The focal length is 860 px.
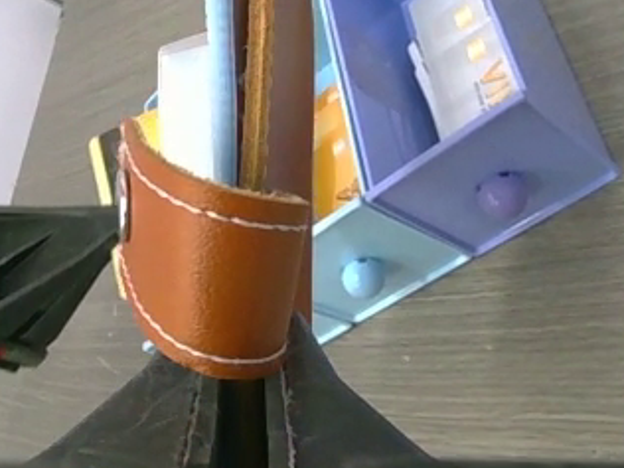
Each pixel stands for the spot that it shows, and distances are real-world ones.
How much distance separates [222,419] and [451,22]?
33.8cm

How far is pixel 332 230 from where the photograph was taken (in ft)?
1.168

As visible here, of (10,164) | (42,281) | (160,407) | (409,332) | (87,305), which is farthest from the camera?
(10,164)

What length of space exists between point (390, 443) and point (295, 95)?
0.176ft

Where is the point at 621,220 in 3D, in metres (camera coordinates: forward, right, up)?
(0.345, 0.122, 0.005)

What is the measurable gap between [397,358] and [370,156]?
0.340 ft

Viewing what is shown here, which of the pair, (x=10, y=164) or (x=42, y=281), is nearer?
(x=42, y=281)

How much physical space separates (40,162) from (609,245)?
576mm

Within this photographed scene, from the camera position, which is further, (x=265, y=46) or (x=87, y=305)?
(x=87, y=305)

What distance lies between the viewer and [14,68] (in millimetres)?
898

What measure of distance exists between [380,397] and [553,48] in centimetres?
17.6

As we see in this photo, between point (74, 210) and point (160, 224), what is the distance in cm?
30.5

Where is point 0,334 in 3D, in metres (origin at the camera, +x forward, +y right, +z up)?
(0.375, -0.140, -0.045)

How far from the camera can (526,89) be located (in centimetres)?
30.4

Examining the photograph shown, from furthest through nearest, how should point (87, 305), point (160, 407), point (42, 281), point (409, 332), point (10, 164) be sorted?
point (10, 164) > point (87, 305) > point (409, 332) > point (42, 281) > point (160, 407)

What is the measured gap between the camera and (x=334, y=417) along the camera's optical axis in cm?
9.5

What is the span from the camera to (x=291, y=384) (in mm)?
106

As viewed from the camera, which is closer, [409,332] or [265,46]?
[265,46]

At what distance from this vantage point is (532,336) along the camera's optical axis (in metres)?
0.358

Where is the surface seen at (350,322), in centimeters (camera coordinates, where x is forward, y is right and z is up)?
(42.8, 1.8, -4.4)

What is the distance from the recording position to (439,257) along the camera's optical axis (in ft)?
1.274

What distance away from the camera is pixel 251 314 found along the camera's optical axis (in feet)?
0.340

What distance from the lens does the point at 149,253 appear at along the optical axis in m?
0.103
